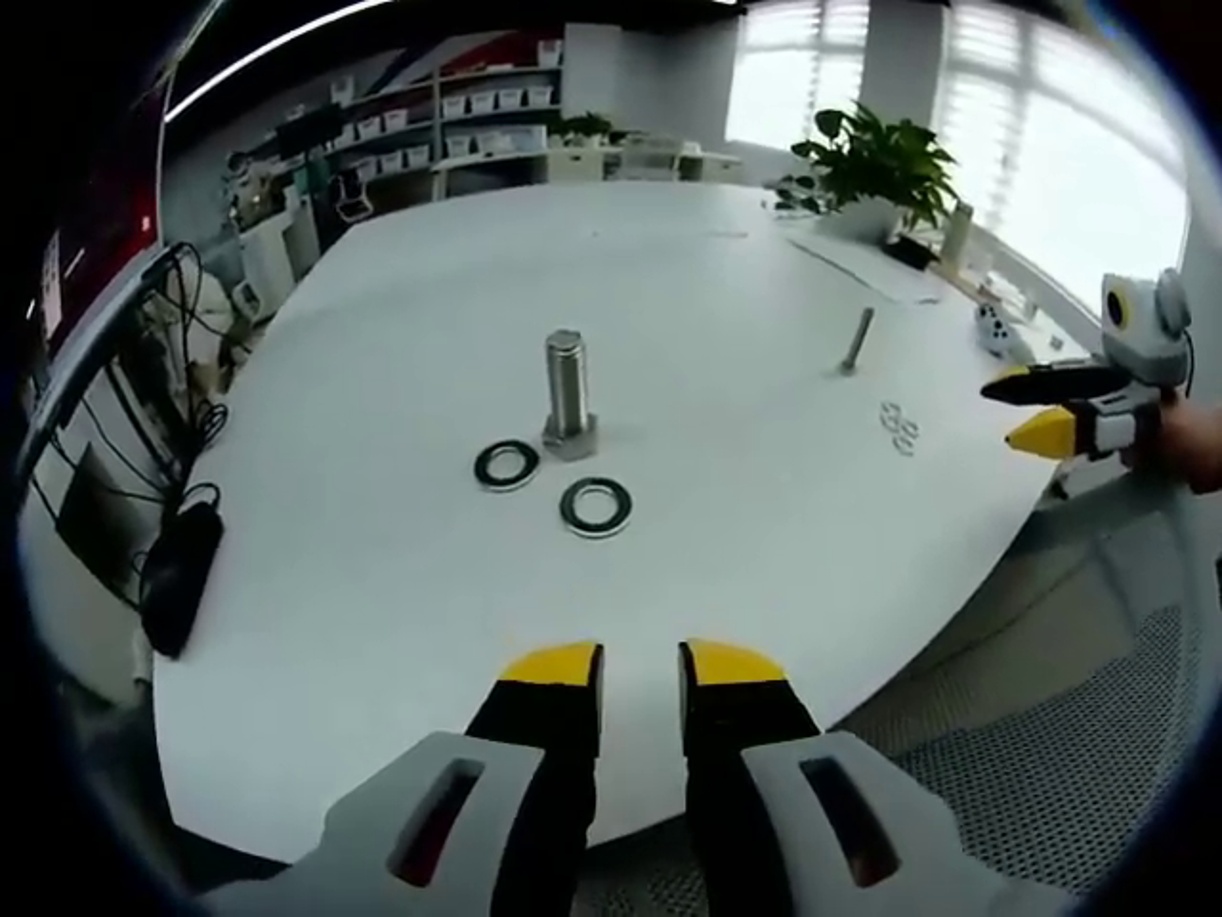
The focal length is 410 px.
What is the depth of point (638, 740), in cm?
13.2
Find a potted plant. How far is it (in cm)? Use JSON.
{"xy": [871, 167], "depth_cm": 60.8}
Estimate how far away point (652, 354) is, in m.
0.306
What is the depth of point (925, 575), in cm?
18.1
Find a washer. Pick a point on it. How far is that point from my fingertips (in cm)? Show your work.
Where the fingertips would meet: pixel (626, 622), depth ~ 12.4 cm
Washer: pixel (592, 486), depth ~ 21.7 cm
Ahead = object depth - fingertip depth = 21.7 - 12.4 = 9.3 cm
Right of the fingertips ~ -2.0 cm
Down from the fingertips ~ -4.0 cm
Total distance = sqrt(ahead**2 + right**2 + down**2) = sqrt(9.3**2 + (-2.0)**2 + (-4.0)**2) = 10.3 cm
